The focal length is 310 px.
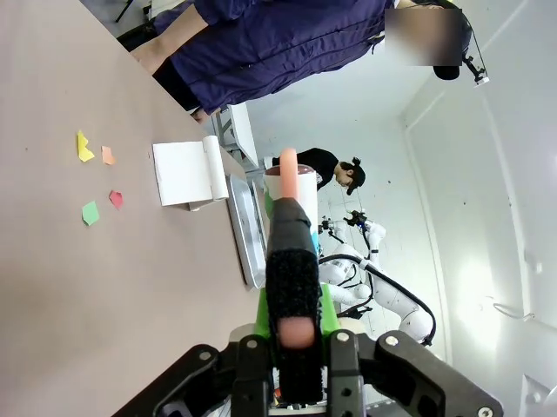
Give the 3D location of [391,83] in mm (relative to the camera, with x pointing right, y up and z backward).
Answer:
(1185, 1578, -3135)

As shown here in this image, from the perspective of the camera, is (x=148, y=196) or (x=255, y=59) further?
(x=255, y=59)

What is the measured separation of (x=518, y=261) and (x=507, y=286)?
298 mm

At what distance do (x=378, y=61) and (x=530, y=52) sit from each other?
1.620 metres

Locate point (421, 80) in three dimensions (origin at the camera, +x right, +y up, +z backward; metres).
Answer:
(1.522, 1.614, -3.026)

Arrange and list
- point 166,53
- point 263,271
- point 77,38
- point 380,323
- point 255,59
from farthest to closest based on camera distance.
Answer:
point 380,323
point 263,271
point 255,59
point 166,53
point 77,38

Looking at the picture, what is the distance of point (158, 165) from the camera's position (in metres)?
0.464

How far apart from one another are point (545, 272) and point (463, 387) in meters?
2.426

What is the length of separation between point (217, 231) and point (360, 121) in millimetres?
3806

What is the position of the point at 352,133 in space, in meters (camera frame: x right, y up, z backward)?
(0.953, 1.288, -4.211)

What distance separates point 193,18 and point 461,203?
3069 millimetres

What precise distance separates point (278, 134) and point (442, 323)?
11.527ft

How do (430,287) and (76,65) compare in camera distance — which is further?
(430,287)

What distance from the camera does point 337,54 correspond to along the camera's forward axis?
2.625ft

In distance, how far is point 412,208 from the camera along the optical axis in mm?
4010

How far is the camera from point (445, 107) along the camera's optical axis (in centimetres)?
274.4

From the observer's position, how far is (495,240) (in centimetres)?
234.0

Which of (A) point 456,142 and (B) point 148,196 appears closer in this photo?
(B) point 148,196

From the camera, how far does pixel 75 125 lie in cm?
26.9

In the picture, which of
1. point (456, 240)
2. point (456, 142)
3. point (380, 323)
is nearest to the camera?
point (456, 142)

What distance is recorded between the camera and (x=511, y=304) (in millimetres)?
2159

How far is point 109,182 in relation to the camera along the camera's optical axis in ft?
1.070

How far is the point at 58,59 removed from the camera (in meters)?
0.235
